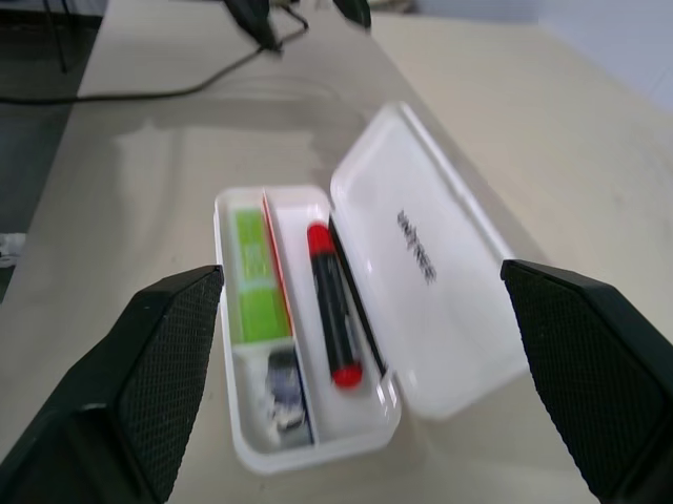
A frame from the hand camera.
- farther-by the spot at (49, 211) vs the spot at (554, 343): 22.4 cm
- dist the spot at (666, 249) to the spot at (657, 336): 41.7 cm
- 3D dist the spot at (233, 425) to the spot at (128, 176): 23.0 cm
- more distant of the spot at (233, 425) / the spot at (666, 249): The spot at (666, 249)
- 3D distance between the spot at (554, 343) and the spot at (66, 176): 36.8 cm
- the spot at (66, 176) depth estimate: 33.2 cm
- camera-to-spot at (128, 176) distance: 34.1 cm
